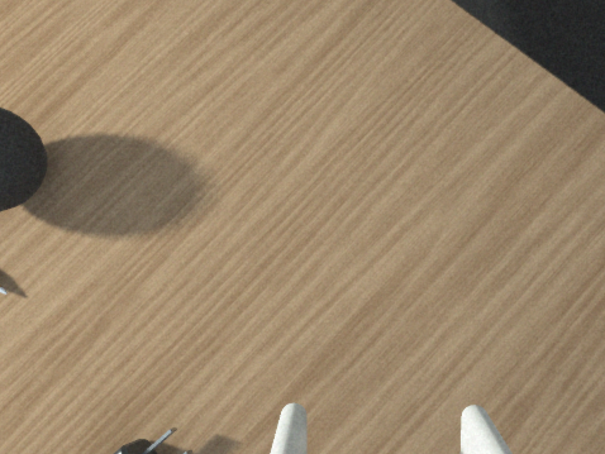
(1) Does the spot at pixel (71, 42) appear closer to the camera than the spot at pixel (424, 340) in this picture? Write 1 for yes and 0 for no.
Solution: 0
(2) distance camera the spot at pixel (460, 325)
Measure in centimeters. Leave out the unit.
Solution: 23.8
(3) If I'm looking through this camera, how far away is the spot at pixel (75, 369)? Measure in centimeters. Leave out the unit.
Solution: 26.9
